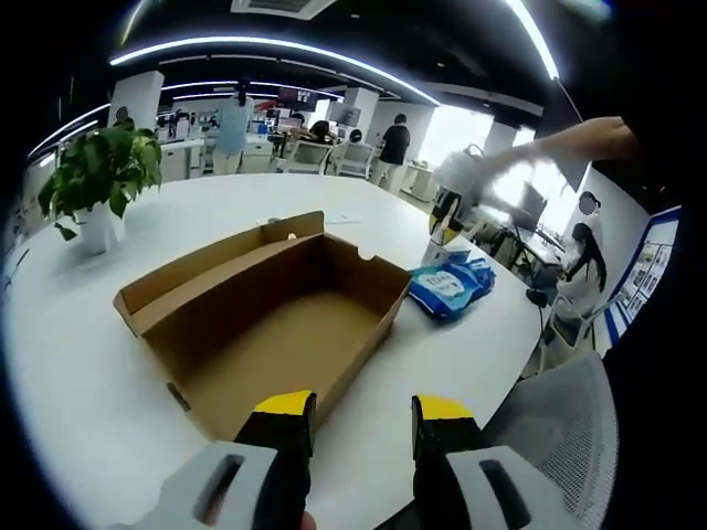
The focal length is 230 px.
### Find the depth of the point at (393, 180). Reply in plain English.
Roughly 334.9 cm from the viewpoint.

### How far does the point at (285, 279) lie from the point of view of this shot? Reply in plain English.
It's roughly 31.6 cm from the lens.

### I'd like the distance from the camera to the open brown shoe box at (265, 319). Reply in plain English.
29.4 cm or so.

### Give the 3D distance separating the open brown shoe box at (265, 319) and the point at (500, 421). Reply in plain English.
The distance is about 37.6 cm.

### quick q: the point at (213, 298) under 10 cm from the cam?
no

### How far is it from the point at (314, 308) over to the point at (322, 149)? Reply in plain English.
I'd say 234.8 cm.

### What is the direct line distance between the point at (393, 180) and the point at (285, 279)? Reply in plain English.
They're about 350.3 cm apart.

